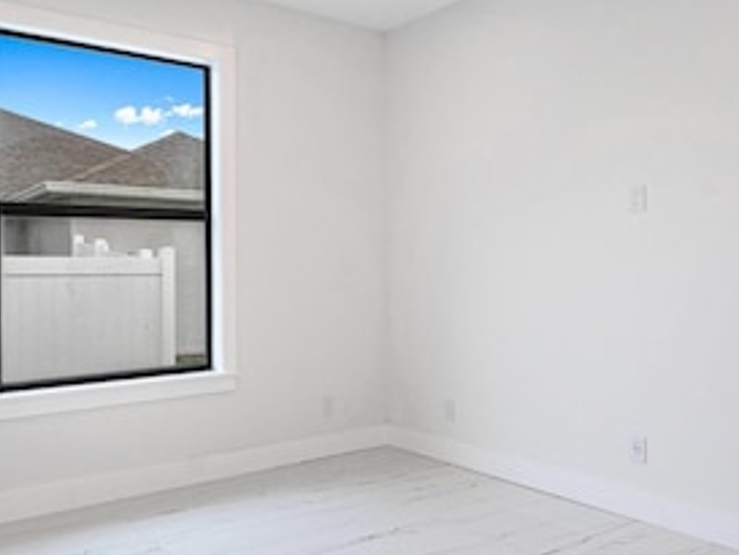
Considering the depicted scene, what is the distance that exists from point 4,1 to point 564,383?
10.7 feet

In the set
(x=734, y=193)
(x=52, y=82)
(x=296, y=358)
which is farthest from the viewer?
(x=296, y=358)

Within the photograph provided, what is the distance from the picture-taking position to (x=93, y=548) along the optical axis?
3103 mm

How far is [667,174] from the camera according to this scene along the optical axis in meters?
3.40

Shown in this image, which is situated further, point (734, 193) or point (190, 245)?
point (190, 245)

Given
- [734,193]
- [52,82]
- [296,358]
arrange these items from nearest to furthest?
1. [734,193]
2. [52,82]
3. [296,358]

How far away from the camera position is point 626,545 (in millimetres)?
3206

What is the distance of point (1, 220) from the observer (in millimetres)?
3575

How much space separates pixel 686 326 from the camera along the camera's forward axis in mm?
3328

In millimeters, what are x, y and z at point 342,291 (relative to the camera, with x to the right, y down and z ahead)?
(-179, 81, 4686)

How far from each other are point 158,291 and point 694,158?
2.82 m

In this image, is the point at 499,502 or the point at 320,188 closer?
the point at 499,502

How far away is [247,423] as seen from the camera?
13.9 ft

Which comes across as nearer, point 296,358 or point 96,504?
point 96,504

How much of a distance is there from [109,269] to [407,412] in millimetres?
2040

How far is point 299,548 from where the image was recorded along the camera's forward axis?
123 inches

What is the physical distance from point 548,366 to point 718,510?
103 cm

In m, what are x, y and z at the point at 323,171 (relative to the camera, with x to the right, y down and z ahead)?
(-0.29, -0.66, 4.59)

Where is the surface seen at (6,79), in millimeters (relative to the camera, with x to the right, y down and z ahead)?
(-1784, -971, 3584)

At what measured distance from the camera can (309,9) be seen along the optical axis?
446 centimetres

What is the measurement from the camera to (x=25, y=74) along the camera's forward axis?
365 cm

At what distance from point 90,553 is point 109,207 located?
5.82 ft

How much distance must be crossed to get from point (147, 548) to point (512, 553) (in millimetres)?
1516
